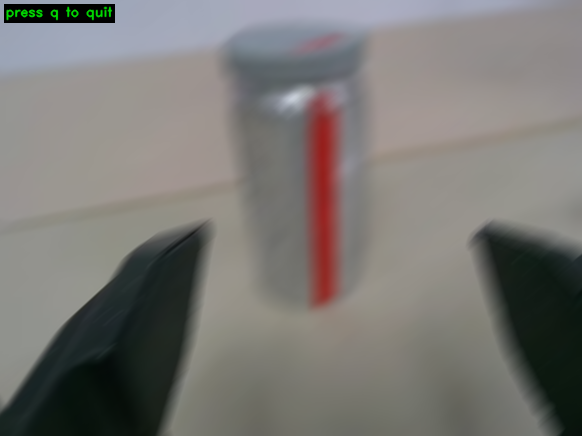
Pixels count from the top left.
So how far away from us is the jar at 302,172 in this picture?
The depth is 142 mm.
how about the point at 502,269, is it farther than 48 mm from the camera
yes
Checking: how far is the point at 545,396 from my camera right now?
It's about 74 mm away.
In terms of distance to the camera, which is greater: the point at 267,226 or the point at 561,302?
That's the point at 267,226.
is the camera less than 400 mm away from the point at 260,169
yes
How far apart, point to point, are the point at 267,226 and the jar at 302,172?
Around 30 mm, point to point.
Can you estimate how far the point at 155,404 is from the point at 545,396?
Somewhere around 70 mm.
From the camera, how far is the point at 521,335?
Around 81 mm.
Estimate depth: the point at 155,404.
Maybe 70 mm.
